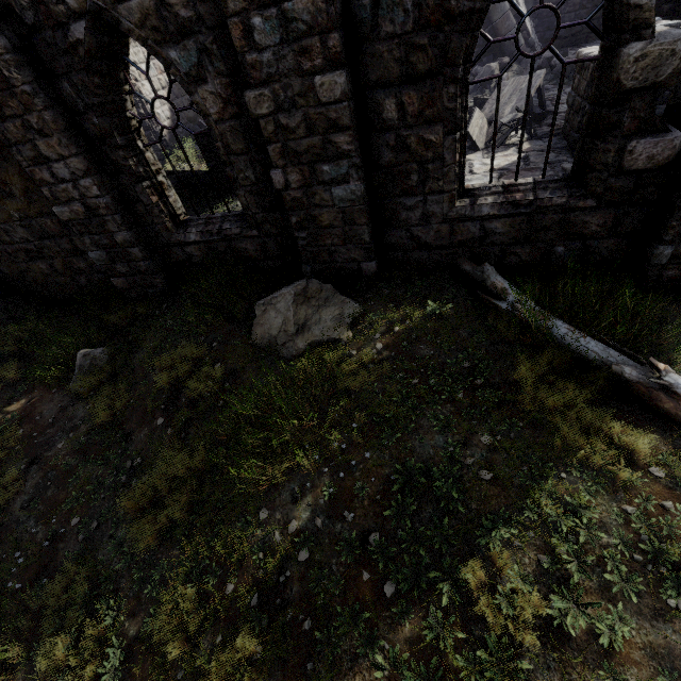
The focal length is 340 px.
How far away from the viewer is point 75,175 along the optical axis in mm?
5867

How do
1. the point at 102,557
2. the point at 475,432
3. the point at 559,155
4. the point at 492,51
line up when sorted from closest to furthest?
the point at 475,432, the point at 102,557, the point at 559,155, the point at 492,51

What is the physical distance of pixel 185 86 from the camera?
4887 mm

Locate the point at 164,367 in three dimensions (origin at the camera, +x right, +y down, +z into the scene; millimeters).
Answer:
(-2917, 449, 5641)

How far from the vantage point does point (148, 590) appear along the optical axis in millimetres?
3656

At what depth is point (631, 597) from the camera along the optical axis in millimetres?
2639

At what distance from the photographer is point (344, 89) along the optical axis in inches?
163

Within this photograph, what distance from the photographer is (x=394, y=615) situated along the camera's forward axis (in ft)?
9.50

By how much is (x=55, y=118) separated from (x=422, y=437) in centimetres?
719

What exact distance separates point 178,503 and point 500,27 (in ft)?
62.4

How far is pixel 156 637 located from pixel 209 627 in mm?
696

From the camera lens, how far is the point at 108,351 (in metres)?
6.90

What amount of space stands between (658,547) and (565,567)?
30.0 inches

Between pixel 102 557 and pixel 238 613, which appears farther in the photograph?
pixel 102 557

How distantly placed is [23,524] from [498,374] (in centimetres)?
702

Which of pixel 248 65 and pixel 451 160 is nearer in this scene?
pixel 248 65

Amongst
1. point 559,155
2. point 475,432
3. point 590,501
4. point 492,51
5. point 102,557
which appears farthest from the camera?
point 492,51

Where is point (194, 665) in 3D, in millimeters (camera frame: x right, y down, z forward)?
(-1356, 3013, 3156)

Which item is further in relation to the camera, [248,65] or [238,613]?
[248,65]

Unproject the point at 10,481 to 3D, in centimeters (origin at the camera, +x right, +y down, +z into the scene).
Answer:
(-523, 223, 539)

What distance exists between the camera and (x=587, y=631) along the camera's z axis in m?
2.56

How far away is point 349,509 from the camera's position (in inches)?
141

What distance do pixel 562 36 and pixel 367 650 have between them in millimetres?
25304
